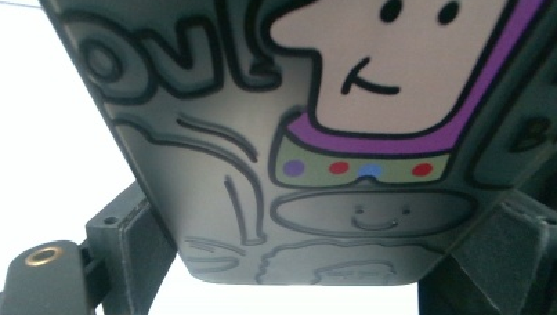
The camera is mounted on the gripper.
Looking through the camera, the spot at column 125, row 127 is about 0.051 m away.
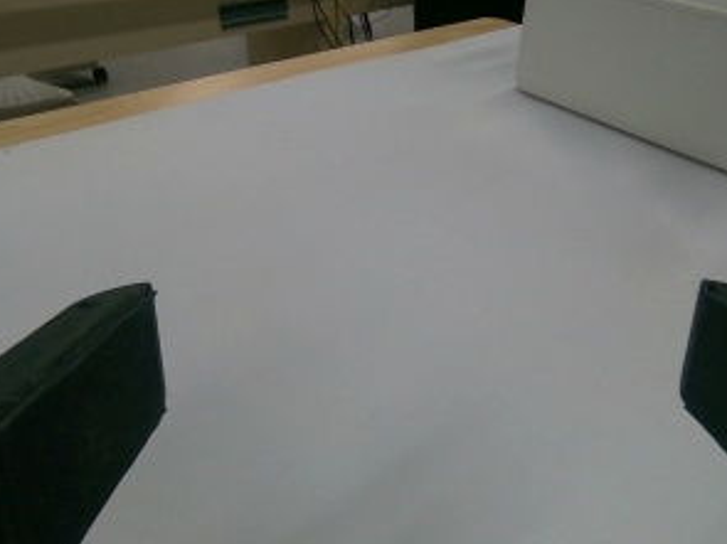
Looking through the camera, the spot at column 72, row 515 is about 0.069 m away.
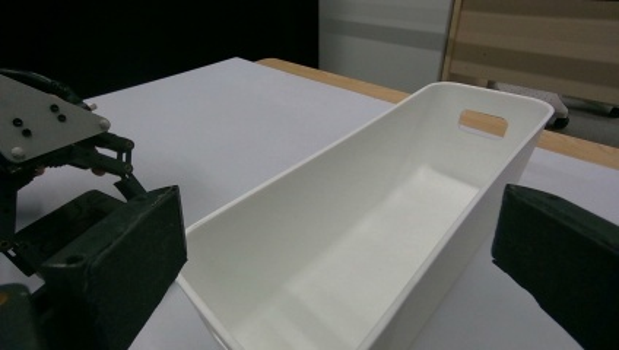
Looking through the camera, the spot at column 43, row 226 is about 0.272 m away.
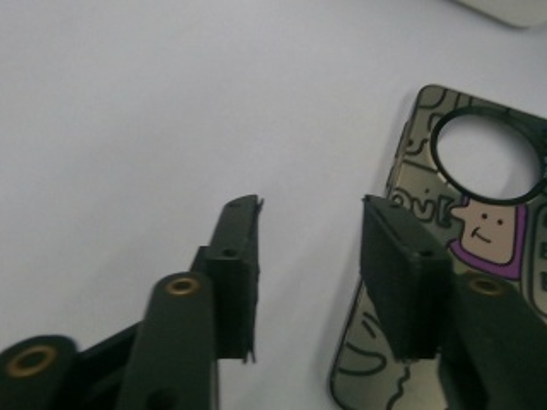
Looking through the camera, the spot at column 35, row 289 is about 0.155 m away.
